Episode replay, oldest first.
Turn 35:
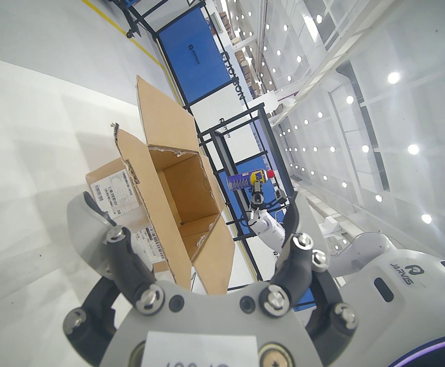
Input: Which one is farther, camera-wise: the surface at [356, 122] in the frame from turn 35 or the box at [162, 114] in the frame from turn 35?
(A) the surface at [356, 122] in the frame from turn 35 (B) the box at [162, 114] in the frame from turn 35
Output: (A)
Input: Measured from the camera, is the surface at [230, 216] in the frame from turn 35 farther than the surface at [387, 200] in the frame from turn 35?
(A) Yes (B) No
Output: (B)
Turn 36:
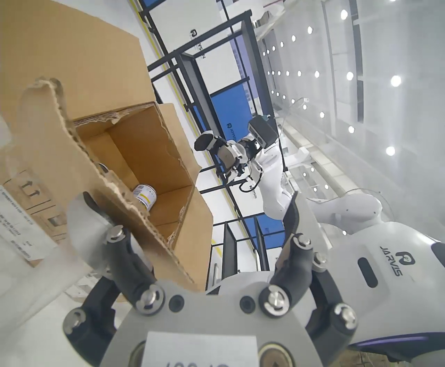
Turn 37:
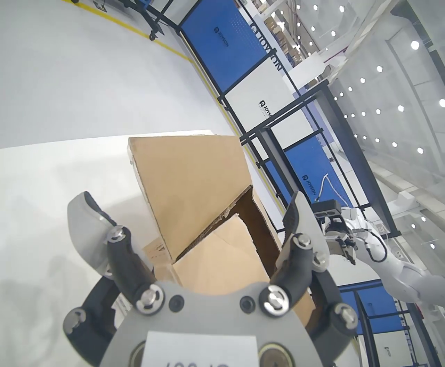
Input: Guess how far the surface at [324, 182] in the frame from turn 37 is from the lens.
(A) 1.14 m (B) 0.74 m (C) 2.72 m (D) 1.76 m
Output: (C)
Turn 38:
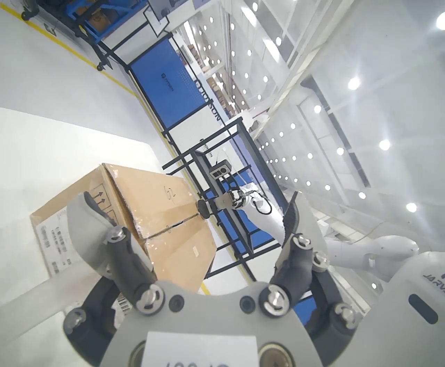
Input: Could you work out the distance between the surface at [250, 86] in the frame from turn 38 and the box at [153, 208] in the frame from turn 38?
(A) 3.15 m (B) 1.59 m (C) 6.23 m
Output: (C)
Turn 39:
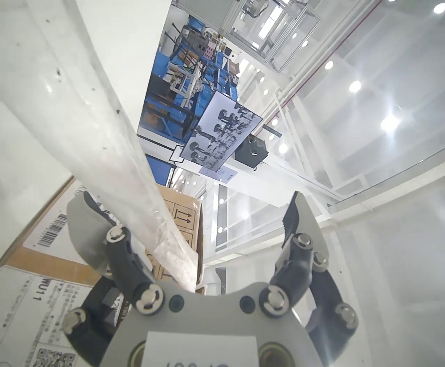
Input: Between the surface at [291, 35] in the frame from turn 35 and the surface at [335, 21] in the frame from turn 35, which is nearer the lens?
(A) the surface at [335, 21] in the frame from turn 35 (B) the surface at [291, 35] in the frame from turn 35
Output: (A)
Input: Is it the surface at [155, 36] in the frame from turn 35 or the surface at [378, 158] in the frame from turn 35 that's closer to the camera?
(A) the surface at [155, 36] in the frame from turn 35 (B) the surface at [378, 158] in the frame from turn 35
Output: (A)
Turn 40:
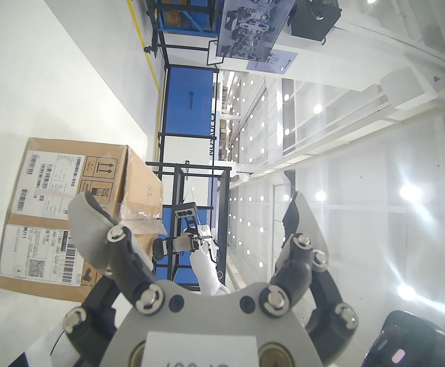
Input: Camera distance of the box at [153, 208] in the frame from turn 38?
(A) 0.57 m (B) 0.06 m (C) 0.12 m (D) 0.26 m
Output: (D)
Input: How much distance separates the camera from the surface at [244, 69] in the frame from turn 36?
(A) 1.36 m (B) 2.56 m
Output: (B)
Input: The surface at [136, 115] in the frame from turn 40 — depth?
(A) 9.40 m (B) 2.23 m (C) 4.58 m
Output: (B)
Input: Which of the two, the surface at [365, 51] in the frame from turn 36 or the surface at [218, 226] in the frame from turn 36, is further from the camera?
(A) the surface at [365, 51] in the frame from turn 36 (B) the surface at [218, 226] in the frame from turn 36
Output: (A)
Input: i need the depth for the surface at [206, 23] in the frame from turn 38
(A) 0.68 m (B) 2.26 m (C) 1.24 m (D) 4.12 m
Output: (D)
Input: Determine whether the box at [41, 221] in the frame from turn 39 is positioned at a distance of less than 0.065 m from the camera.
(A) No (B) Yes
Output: (A)
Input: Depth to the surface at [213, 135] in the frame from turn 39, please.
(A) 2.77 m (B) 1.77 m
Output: (A)
